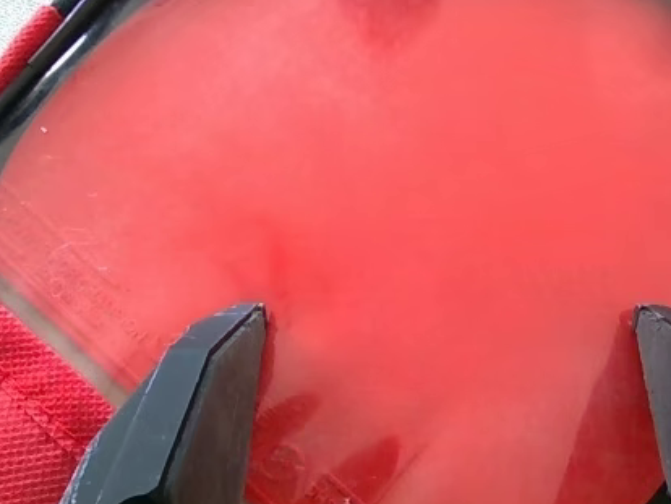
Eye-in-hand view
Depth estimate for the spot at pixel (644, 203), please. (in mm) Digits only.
137
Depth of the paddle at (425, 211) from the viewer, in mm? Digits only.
139
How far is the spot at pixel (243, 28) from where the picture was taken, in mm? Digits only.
159
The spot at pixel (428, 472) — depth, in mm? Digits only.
120
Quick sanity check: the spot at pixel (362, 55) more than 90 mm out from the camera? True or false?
true
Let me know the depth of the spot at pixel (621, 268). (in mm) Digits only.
132
